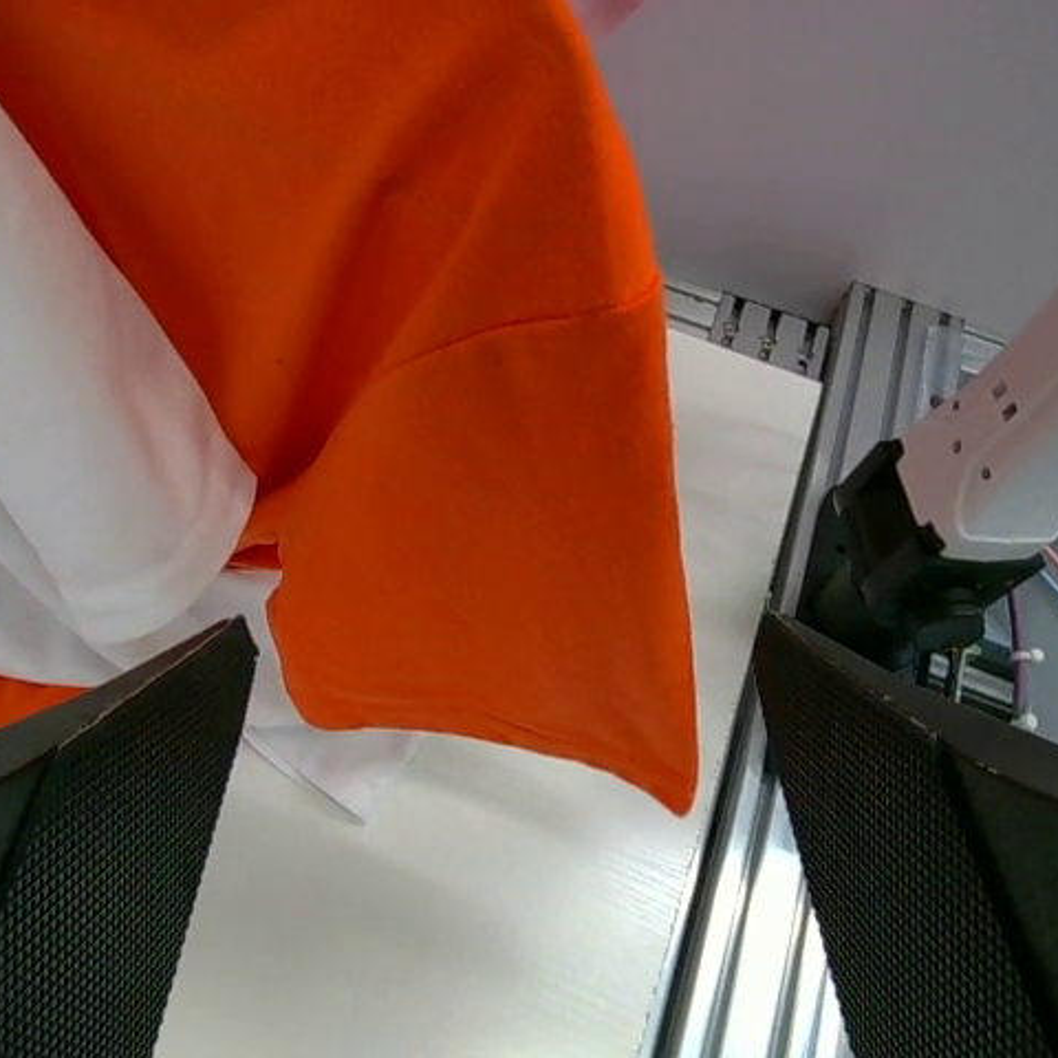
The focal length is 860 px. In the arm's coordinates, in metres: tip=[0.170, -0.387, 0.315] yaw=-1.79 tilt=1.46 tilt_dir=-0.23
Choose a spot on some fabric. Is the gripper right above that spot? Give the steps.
Fabric: at (25, 486)
Spot straight below the gripper: (445, 927)
Offset right in the picture ≈ -0.112 m
Offset up in the picture ≈ 0.057 m
Picture right, in the arm's axes = (cos(yaw), sin(yaw)) = (cos(-1.79), sin(-1.79)) = (-0.217, -0.976)
Picture up, in the arm's axes = (-sin(yaw), cos(yaw)) = (0.976, -0.217)
Move = offset right * picture right + offset up * picture up = -0.112 * (-0.217, -0.976) + 0.057 * (0.976, -0.217) = (0.080, 0.097) m
Goal = tip + move = (0.170, -0.387) + (0.080, 0.097) = (0.250, -0.290) m
Distance to move = sqrt(0.080^2 + 0.097^2) = 0.126 m
Lined up (within 0.02 m)? 0.126 >= 0.02, so no
